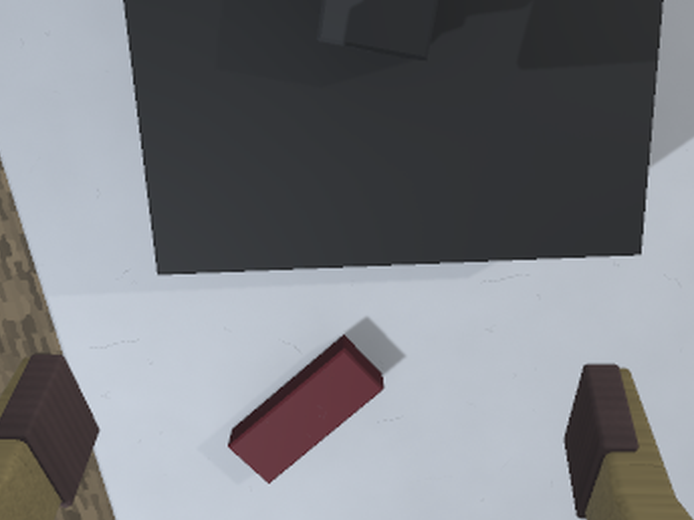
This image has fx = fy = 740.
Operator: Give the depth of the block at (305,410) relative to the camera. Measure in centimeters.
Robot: ~32.2 cm
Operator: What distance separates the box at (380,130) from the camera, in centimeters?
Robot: ~24.1 cm
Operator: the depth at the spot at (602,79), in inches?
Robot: ~9.4 in
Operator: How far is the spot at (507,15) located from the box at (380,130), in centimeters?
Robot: ~5.4 cm
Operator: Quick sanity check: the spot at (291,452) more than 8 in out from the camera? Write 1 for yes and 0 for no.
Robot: 1
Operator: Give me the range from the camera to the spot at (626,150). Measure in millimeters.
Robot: ~244 mm
